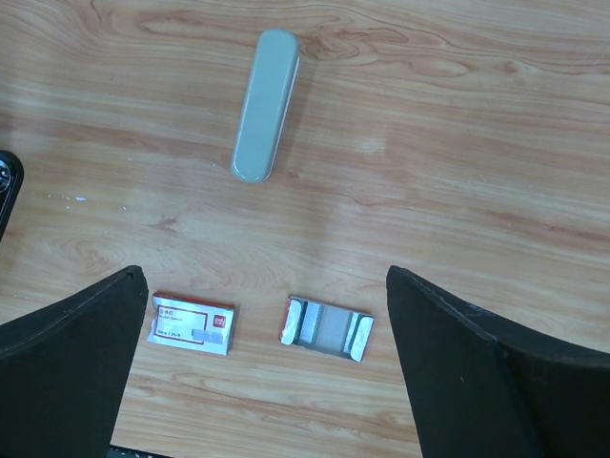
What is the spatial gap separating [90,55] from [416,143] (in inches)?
10.56

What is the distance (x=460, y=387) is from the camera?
0.314 ft

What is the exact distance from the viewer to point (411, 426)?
1.158 ft

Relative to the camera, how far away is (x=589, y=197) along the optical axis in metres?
0.337

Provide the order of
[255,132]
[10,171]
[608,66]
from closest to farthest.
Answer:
1. [255,132]
2. [10,171]
3. [608,66]

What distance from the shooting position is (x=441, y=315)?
0.105m

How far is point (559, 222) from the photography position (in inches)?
13.31

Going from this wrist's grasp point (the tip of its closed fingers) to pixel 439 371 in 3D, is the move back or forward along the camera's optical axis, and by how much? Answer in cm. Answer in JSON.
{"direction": "back", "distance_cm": 4.2}

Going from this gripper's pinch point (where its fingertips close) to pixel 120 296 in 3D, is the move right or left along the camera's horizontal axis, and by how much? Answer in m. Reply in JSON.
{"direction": "left", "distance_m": 0.036}

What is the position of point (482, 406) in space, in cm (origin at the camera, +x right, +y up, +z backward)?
(3.6, -3.6, -8.6)

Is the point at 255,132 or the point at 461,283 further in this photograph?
the point at 461,283

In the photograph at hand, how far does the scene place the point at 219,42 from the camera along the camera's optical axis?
1.027 ft

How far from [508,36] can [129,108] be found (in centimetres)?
29.8

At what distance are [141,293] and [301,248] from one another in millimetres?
202

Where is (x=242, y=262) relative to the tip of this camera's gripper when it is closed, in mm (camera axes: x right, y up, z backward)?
(-32, -10, -185)

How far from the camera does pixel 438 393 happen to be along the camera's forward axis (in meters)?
0.108

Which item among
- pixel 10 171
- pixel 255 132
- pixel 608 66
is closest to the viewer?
pixel 255 132

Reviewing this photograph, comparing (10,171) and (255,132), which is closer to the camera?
(255,132)

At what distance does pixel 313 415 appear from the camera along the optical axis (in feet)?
1.145

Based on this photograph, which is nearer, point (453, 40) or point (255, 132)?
point (255, 132)

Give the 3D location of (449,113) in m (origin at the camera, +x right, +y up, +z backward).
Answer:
(0.110, 0.089, -0.325)

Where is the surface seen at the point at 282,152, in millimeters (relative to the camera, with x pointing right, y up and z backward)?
(-18, 61, -324)

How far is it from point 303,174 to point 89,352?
247 millimetres

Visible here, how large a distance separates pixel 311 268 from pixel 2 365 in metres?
0.276

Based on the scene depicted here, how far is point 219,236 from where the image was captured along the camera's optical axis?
33.0 centimetres

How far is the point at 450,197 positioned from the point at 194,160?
8.06 inches

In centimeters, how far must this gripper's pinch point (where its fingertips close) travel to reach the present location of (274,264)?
18.6
